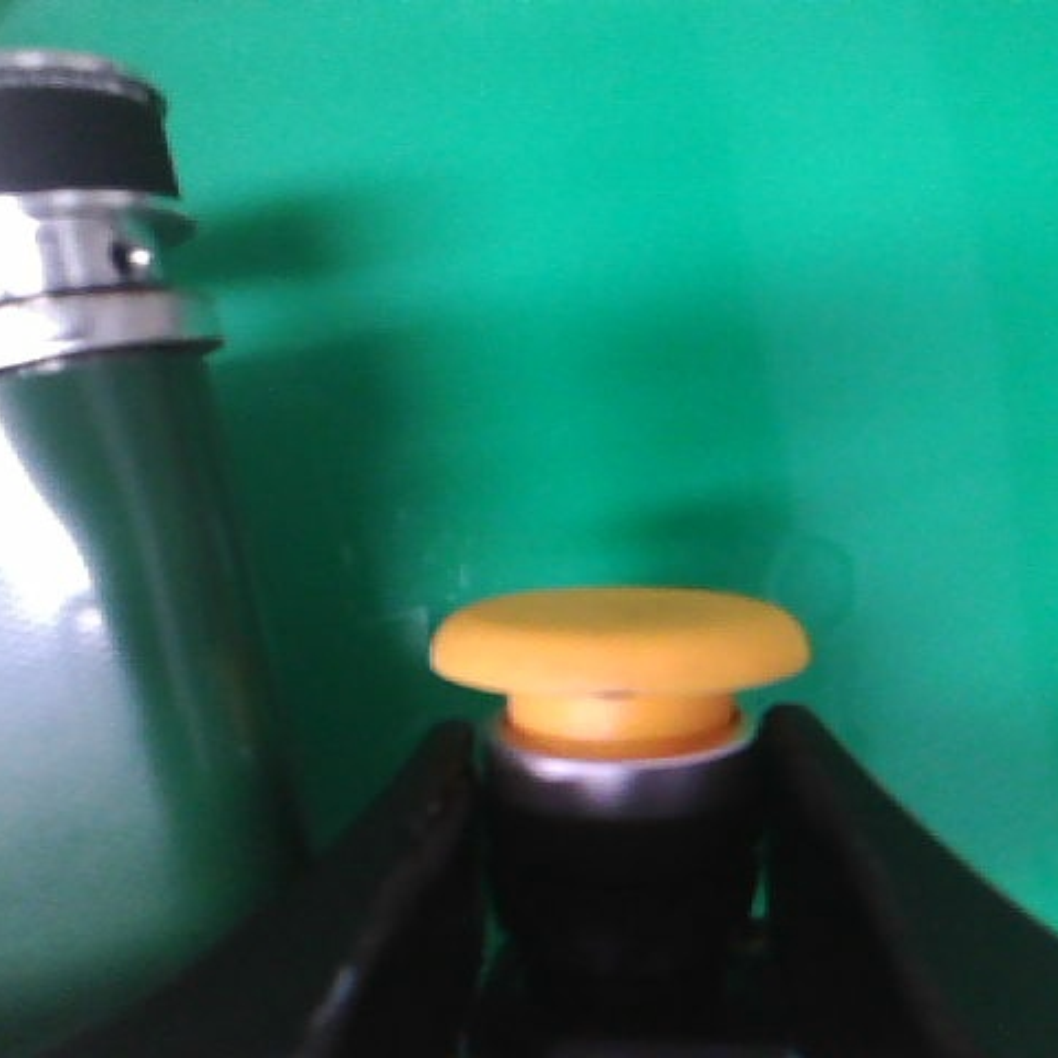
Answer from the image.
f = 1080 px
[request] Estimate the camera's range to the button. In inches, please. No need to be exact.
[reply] 4 inches
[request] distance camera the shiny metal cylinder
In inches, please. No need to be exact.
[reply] 4 inches
